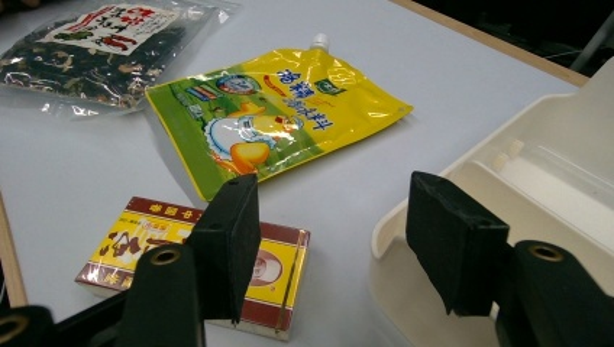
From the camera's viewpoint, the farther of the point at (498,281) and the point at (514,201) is the point at (514,201).
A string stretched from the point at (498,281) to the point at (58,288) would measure 22.9 cm.
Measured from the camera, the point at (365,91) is 30.5 cm away.
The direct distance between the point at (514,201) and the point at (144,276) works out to 18.1 cm.
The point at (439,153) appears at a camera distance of 26.8 cm.
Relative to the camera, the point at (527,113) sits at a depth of 23.3 cm.
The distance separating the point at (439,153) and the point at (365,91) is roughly 9.2 cm.
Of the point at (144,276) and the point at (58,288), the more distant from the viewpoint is the point at (58,288).
